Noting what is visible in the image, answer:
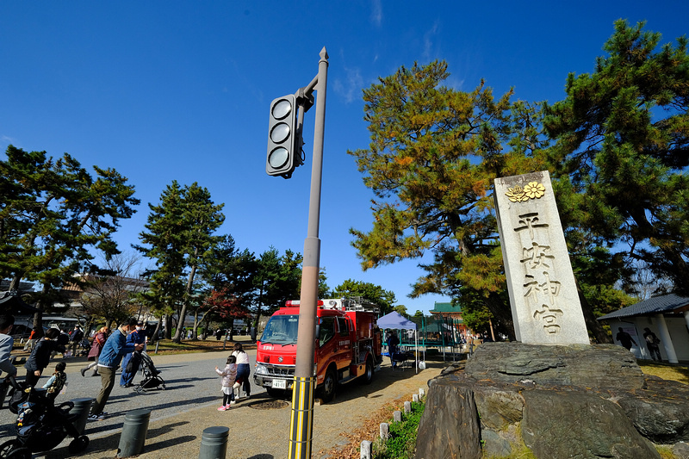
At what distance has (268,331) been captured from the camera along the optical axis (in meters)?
9.43

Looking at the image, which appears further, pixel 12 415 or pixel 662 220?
pixel 662 220

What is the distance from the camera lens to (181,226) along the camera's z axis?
96.4ft

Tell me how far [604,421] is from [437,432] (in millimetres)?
2265

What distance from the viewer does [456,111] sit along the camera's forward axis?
1438cm

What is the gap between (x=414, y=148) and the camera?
1311 cm

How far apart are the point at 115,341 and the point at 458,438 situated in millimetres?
6768

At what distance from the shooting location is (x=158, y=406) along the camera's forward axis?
806 centimetres

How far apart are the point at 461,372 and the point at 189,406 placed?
6.93 metres

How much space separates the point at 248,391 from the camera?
29.0 ft

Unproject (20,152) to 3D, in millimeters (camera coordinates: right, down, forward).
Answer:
(-19784, -4677, 18953)

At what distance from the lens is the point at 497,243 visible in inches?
536

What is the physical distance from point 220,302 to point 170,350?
7195 mm

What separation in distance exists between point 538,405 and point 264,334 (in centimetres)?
707

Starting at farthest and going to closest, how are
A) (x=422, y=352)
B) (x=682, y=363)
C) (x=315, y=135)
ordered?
(x=422, y=352), (x=682, y=363), (x=315, y=135)

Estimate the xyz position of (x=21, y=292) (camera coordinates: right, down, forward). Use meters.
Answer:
(-17.65, 3.44, 17.00)

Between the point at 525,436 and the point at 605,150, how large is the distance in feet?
24.9

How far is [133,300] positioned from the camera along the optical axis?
2575 cm

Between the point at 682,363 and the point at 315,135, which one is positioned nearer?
the point at 315,135

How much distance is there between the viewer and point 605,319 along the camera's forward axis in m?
24.3

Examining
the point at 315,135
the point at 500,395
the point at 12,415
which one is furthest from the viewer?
the point at 12,415

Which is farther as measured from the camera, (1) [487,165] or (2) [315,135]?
(1) [487,165]

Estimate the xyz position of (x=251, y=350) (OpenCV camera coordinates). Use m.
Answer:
(-8.15, 10.52, 27.09)
